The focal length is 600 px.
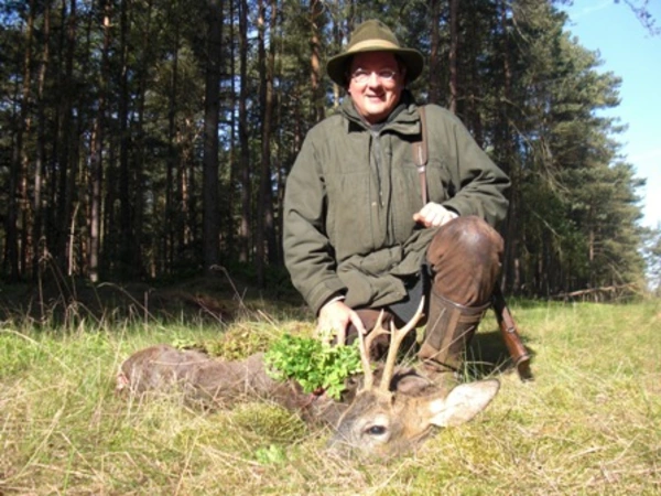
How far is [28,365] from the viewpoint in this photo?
389 centimetres

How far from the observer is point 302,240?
3807 millimetres

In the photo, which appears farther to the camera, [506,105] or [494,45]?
[494,45]

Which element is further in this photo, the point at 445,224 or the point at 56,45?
the point at 56,45

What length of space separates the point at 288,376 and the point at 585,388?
1597 millimetres

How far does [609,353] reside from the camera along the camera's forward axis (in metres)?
4.93

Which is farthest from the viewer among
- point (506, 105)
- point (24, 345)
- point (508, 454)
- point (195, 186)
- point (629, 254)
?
point (629, 254)

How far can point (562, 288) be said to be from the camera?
45719 mm

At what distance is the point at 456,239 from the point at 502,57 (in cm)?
2093

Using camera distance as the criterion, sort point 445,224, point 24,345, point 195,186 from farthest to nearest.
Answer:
point 195,186 > point 24,345 > point 445,224

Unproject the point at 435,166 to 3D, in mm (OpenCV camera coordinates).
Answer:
(656, -505, 3756)

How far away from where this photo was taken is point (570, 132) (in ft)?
90.7

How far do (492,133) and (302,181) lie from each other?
73.9ft

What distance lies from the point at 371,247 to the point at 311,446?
1.53 meters

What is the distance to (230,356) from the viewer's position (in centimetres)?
381

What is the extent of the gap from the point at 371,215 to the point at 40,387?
2.08 metres

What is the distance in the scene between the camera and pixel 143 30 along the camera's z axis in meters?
21.1

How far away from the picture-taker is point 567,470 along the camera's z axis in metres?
2.04

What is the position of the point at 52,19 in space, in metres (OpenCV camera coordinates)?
(-10.24, -8.42, 22.17)

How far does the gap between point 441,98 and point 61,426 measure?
1948cm

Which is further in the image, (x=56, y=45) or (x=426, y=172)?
(x=56, y=45)

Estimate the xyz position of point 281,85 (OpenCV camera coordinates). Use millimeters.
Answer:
(-2218, -7350, 27234)

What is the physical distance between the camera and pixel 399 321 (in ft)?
12.5
